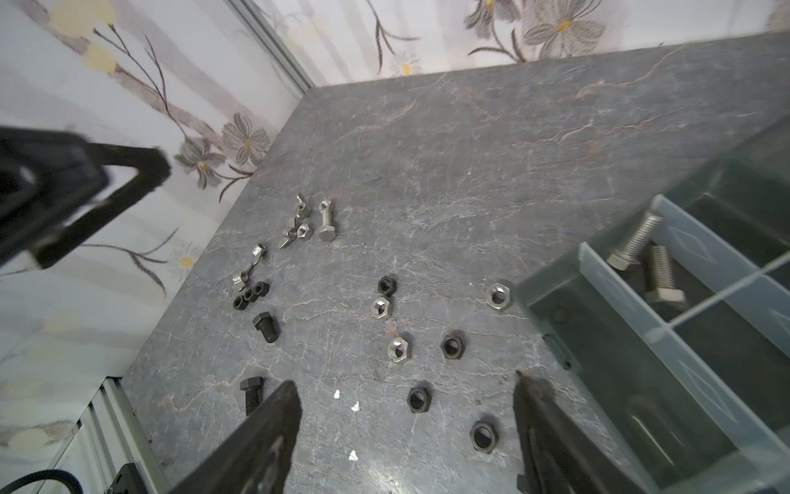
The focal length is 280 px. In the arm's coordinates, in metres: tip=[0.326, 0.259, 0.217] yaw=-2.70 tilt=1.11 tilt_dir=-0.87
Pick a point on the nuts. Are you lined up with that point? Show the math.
Nuts: pixel (451, 346)
Spot straight below the gripper: (505, 417)
Error right in the image: about -0.042 m
Error up in the image: about 0.059 m
Image right, in the arm's axes = (cos(yaw), sin(yaw)) = (cos(-2.70), sin(-2.70)) = (-0.904, -0.427)
Image up, in the arm's axes = (-sin(yaw), cos(yaw)) = (0.427, -0.904)
Move = error right * image right + error up * image up = -0.042 * (-0.904, -0.427) + 0.059 * (0.427, -0.904) = (0.063, -0.035) m
Goal = tip + move = (0.326, 0.259) + (0.063, -0.035) = (0.389, 0.224) m
Distance to move = sqrt(0.063^2 + (-0.035)^2) = 0.072 m
Lined up (within 0.02 m)? 0.072 >= 0.02, so no
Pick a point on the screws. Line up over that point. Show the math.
Screws: pixel (266, 325)
Spot straight below the gripper: (505, 417)
Error right in the image: about -0.307 m
Error up in the image: about 0.110 m
Image right, in the arm's axes = (cos(yaw), sin(yaw)) = (cos(-2.70), sin(-2.70)) = (-0.904, -0.427)
Image up, in the arm's axes = (-sin(yaw), cos(yaw)) = (0.427, -0.904)
Move = error right * image right + error up * image up = -0.307 * (-0.904, -0.427) + 0.110 * (0.427, -0.904) = (0.324, 0.032) m
Goal = tip + move = (0.326, 0.259) + (0.324, 0.032) = (0.650, 0.291) m
Distance to move = sqrt(0.324^2 + 0.032^2) = 0.326 m
Already lined up (within 0.02 m)? 0.326 >= 0.02, so no
